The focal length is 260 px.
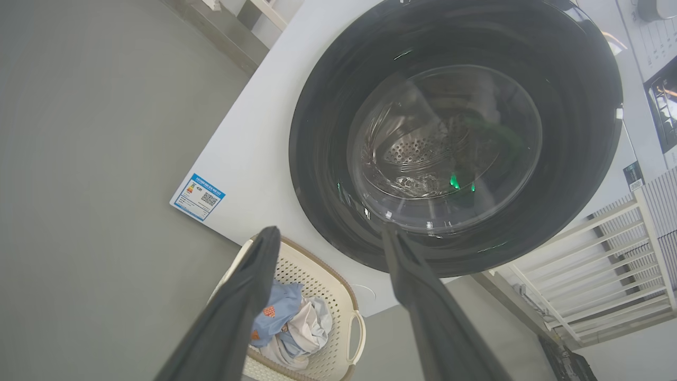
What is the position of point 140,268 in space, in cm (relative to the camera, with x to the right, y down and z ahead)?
(-33.9, 14.6, 43.8)

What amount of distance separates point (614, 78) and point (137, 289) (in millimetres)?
752

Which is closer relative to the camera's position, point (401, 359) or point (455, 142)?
point (455, 142)

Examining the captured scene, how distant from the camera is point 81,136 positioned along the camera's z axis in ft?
1.602

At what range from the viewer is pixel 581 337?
193.4 centimetres

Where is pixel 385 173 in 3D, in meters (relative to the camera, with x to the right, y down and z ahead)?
(0.088, -0.019, 0.485)

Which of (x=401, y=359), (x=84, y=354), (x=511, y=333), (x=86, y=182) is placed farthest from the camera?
(x=511, y=333)

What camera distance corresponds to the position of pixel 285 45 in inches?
13.29

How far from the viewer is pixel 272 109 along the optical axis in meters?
0.384

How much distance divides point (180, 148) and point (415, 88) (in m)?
0.566

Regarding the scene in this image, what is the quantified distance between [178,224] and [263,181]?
222mm

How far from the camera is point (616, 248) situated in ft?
4.973

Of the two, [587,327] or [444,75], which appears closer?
[444,75]

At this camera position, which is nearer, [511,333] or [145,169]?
[145,169]

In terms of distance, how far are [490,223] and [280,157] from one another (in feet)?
1.272

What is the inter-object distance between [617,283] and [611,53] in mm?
2223

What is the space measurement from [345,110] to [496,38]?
205 mm

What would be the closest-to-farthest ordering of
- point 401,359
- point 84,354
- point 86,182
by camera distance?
point 84,354, point 86,182, point 401,359

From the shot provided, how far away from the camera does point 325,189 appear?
1.429 ft

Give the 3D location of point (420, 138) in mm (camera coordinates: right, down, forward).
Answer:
(139, -75, 440)

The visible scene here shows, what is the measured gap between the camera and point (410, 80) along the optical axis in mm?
367

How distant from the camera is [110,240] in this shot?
0.431m

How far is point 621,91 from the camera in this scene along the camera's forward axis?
0.317 metres
